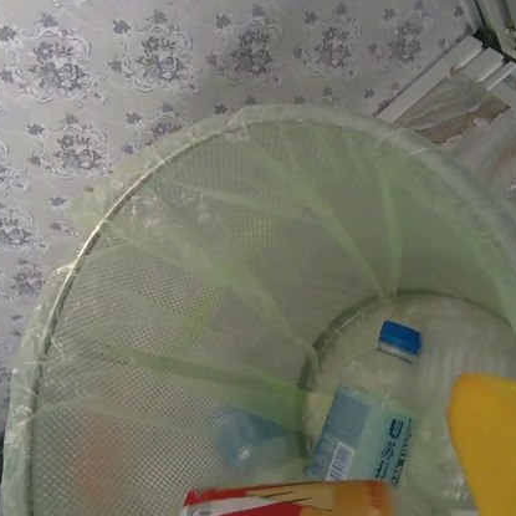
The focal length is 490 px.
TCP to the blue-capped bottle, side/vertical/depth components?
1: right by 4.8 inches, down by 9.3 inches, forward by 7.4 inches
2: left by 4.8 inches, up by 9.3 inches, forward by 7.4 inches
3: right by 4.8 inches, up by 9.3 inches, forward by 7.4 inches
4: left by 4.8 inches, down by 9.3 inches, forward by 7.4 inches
1
